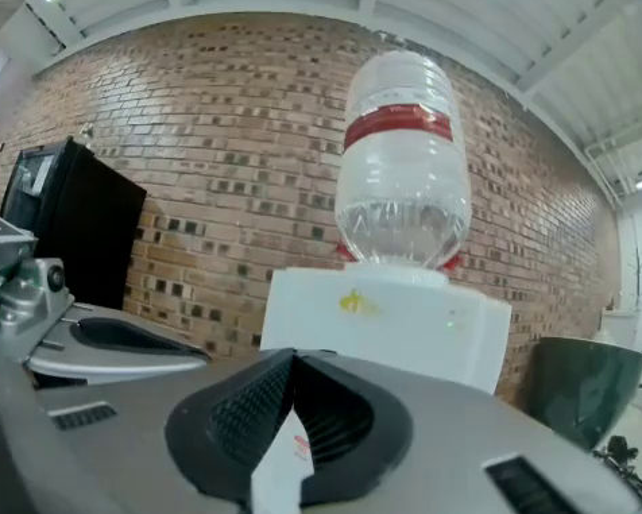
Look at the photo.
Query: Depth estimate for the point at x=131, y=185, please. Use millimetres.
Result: about 494 millimetres
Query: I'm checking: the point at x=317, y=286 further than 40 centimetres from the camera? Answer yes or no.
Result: no
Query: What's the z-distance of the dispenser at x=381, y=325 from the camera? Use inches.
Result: about 7.9 inches
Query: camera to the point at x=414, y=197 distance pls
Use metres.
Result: about 0.249 metres
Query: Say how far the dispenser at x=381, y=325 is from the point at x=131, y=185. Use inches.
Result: about 32.5 inches
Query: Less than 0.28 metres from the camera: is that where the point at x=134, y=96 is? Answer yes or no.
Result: no
